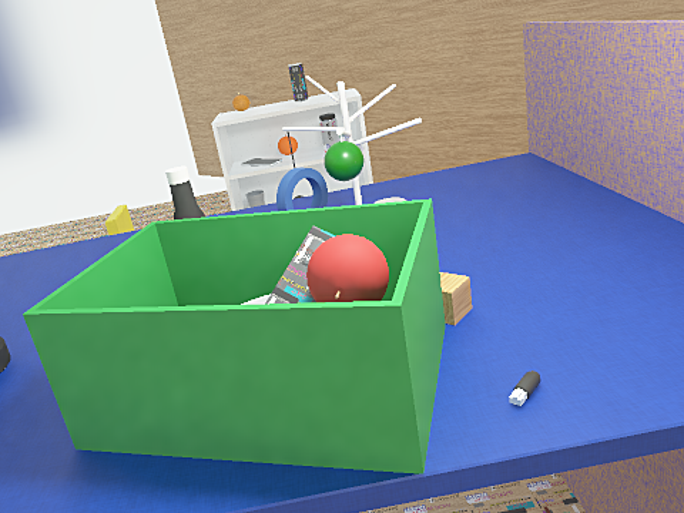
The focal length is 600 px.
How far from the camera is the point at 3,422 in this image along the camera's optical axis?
2.341 ft

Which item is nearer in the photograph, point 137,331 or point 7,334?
point 137,331

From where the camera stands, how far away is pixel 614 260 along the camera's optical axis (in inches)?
34.25

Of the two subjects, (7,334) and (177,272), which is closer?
(177,272)

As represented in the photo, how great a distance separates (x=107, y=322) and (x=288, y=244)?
27.1cm

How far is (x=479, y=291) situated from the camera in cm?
84.4

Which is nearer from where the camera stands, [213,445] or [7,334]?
[213,445]

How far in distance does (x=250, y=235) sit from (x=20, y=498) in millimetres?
387

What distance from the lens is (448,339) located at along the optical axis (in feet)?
2.432

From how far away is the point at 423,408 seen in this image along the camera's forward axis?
56.4 centimetres

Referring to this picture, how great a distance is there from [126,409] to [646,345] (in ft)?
1.824

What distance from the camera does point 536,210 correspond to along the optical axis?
1.094 m

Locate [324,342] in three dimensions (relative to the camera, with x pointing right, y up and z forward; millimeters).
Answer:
(-15, -73, 509)

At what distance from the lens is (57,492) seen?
0.585 m

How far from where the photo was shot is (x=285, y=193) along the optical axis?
1.063 metres

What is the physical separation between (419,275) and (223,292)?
33.9 cm

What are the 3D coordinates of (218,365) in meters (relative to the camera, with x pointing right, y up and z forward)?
(-0.114, -0.101, 0.547)
